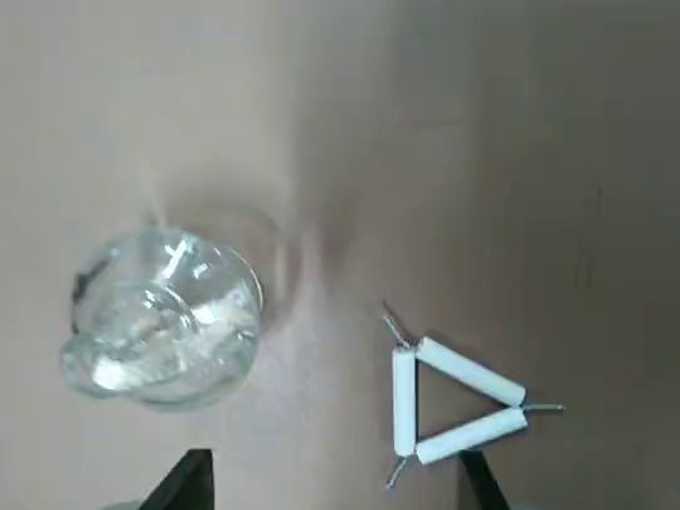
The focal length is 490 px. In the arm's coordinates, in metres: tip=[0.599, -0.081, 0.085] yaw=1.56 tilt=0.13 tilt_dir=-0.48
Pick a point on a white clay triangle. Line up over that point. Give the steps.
White clay triangle: at (452, 403)
Spot straight below the gripper: (360, 364)
Offset right in the image ≈ 0.046 m
Offset up in the image ≈ -0.020 m
Image right, in the arm's axes = (cos(yaw), sin(yaw)) = (cos(1.56), sin(1.56)) = (0.011, 1.000)
Image up, in the arm's axes = (-sin(yaw), cos(yaw)) = (-1.000, 0.011)
Move = offset right × image right + offset up × image up = 0.046 × (0.011, 1.000) + (-0.020) × (-1.000, 0.011) = (0.021, 0.046) m
Goal = tip + move = (0.599, -0.081) + (0.021, 0.046) = (0.620, -0.035) m
Distance to move = √(0.021² + 0.046²) = 0.051 m
Lined up before moving (within 0.02 m)? 0.051 ≥ 0.02, so no
